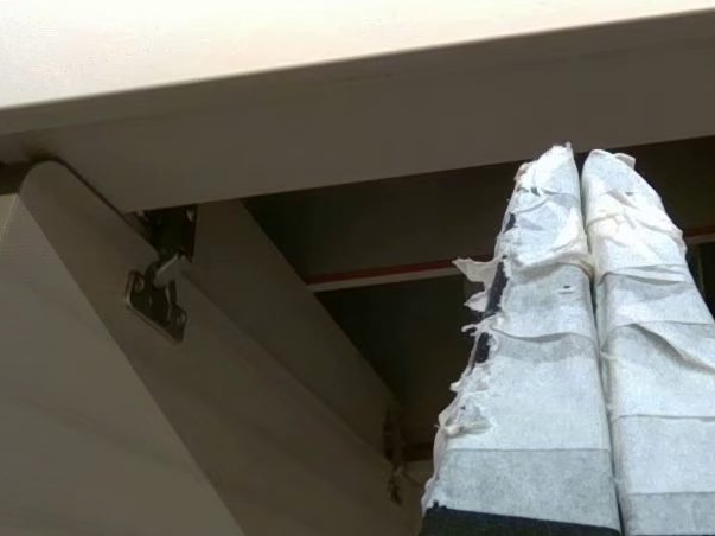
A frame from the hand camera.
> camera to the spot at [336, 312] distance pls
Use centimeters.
90 centimeters.
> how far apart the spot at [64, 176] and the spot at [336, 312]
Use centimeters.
52 centimeters.
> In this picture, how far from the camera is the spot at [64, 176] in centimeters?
40 centimeters.
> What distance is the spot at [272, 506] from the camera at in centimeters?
62 centimeters.
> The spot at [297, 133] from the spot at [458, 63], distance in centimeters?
10 centimeters.
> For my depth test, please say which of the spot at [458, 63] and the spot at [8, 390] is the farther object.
The spot at [8, 390].
